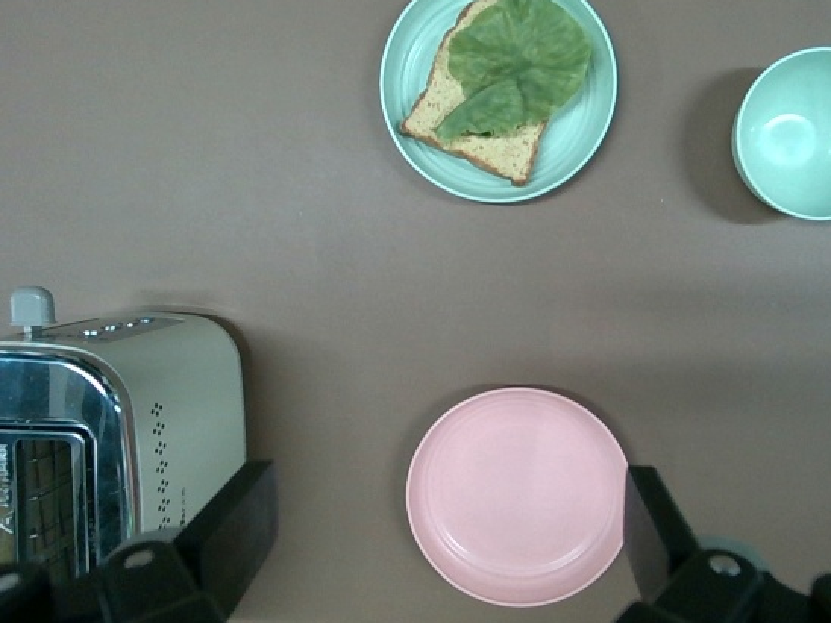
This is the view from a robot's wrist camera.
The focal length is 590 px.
Which way, right or left, should the robot turn its wrist to bring the light blue plate seen at 578,128 to the middle of the picture? Answer: right
Which direction, right or left, would you tug the toaster to get it nearer the middle of the image? Answer: right
Which way should the gripper move sideways to back away from the toaster, left or right, from the camera's view? Answer: right
